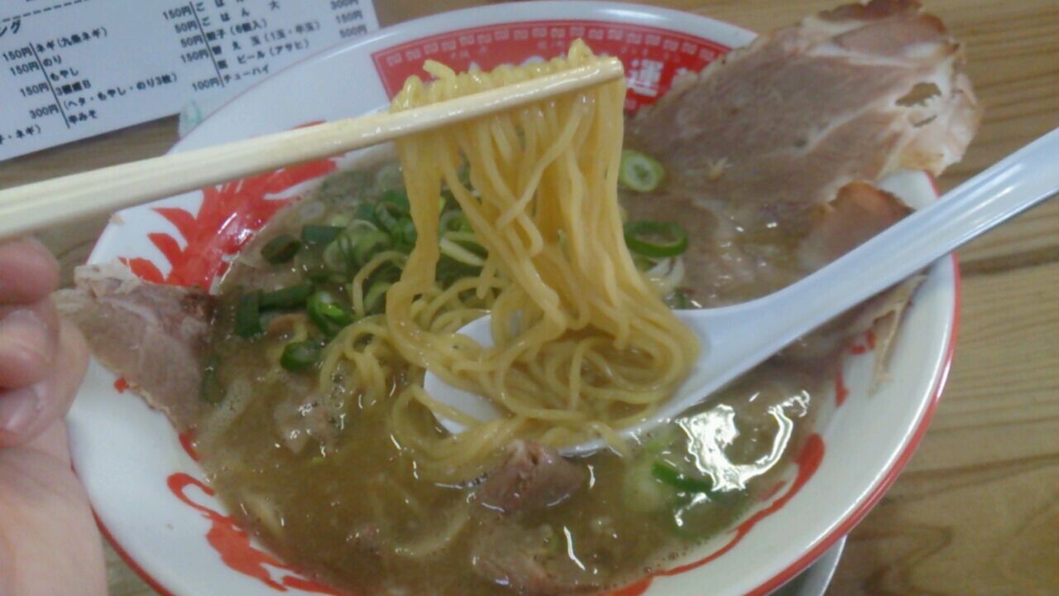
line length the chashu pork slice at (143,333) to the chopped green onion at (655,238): 126 millimetres.
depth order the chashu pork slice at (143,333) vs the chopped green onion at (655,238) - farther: The chopped green onion.
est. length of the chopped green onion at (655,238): 16 millimetres.
